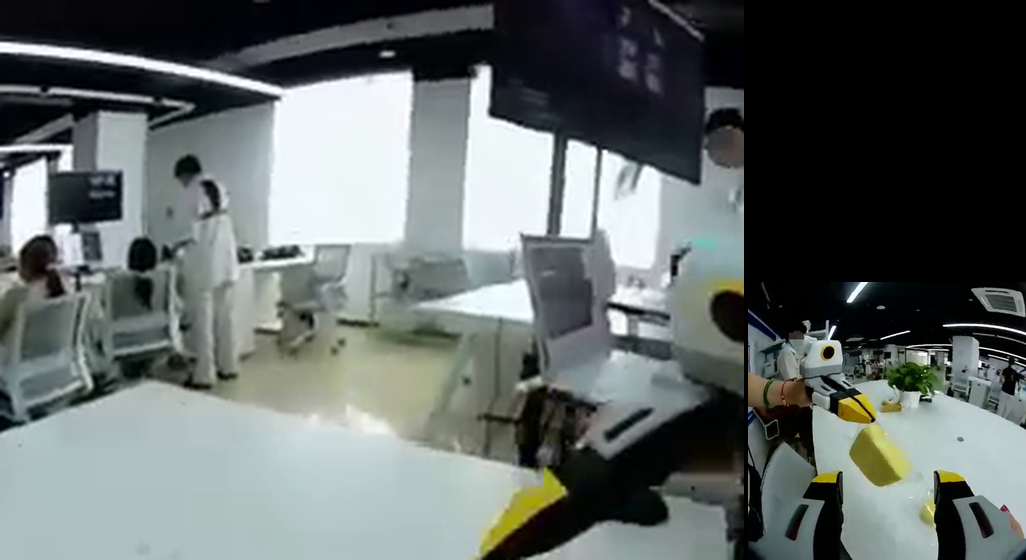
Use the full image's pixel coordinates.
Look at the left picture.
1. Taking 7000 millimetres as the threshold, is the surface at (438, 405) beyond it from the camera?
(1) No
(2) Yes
1
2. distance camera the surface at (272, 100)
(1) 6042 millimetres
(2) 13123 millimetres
1
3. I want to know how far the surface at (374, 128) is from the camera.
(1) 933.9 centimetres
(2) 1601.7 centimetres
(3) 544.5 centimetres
3
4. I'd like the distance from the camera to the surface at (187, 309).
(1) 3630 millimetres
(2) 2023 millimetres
1
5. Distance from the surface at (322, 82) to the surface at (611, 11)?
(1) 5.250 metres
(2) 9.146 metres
1
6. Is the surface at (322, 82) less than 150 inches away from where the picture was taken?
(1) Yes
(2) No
2
